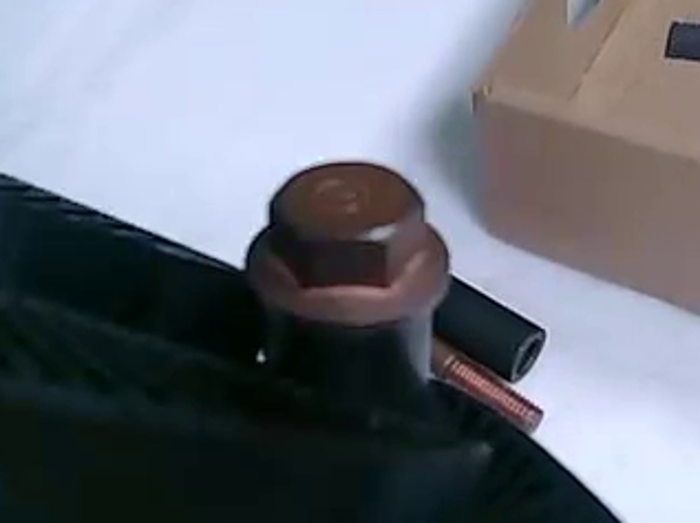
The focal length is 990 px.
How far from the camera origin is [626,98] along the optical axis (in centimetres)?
33.9

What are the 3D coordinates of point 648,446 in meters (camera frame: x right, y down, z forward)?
(0.081, 0.050, 0.268)

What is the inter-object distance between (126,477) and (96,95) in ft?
1.081

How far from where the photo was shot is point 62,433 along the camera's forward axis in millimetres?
75

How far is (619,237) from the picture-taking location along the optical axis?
0.924ft

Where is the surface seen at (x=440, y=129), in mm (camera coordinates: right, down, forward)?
(32, -47, 349)

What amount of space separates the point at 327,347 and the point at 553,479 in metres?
0.030

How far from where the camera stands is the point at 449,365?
0.283m

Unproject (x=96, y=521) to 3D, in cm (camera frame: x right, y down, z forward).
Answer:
(-2.0, 2.0, 7.8)

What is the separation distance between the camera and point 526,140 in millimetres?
270

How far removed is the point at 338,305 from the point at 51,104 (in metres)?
0.312

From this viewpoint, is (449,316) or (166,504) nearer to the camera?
(166,504)

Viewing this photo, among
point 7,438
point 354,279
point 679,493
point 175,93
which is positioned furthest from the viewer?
point 175,93

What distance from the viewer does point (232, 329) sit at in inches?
5.14

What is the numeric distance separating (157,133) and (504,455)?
0.910ft

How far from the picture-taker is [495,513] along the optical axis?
0.350ft

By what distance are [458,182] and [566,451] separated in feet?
0.339

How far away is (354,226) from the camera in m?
0.104

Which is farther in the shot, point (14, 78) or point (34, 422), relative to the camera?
point (14, 78)

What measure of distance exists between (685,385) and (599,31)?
0.440ft

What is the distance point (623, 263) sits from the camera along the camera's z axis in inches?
11.41

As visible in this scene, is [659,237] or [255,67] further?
[255,67]

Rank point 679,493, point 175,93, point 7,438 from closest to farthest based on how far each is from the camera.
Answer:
point 7,438, point 679,493, point 175,93
